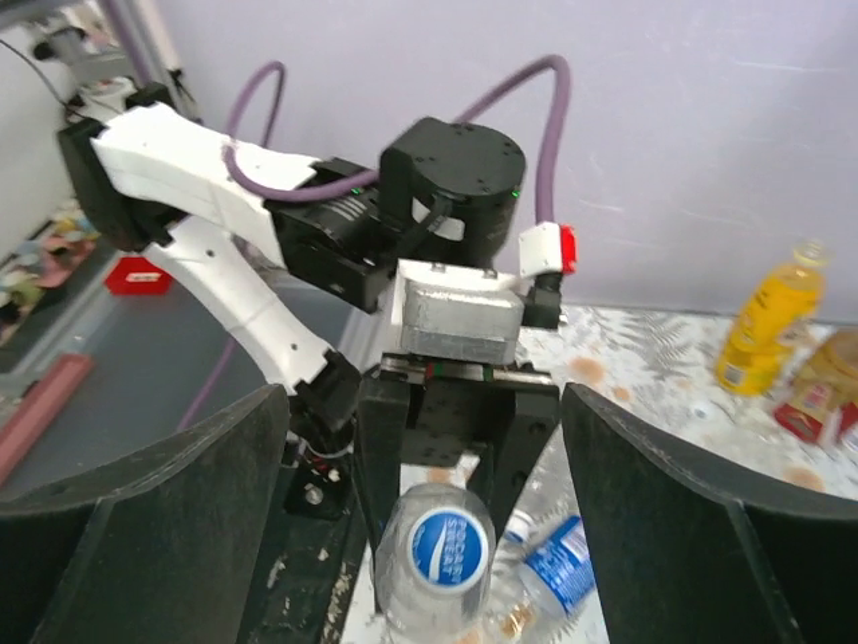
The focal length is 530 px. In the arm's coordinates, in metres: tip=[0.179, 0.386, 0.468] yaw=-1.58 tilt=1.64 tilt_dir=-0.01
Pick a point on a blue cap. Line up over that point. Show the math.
Blue cap: pixel (448, 542)
Spot straight below the gripper: (437, 499)
Offset right in the picture ≈ 0.004 m
Offset up in the picture ≈ -0.016 m
Picture right, in the arm's axes = (cos(yaw), sin(yaw)) = (cos(-1.58), sin(-1.58)) = (-0.009, -1.000)
Picture up, in the arm's axes = (-sin(yaw), cos(yaw)) = (1.000, -0.009)
Move = offset right × picture right + offset up × picture up = 0.004 × (-0.009, -1.000) + (-0.016) × (1.000, -0.009) = (-0.016, -0.004) m
Goal = tip + move = (0.179, 0.386) + (-0.016, -0.004) = (0.163, 0.382) m
Length of the move = √((-0.016)² + (-0.004)²) = 0.016 m
Lined up already (within 0.02 m)? 0.016 < 0.02, so yes
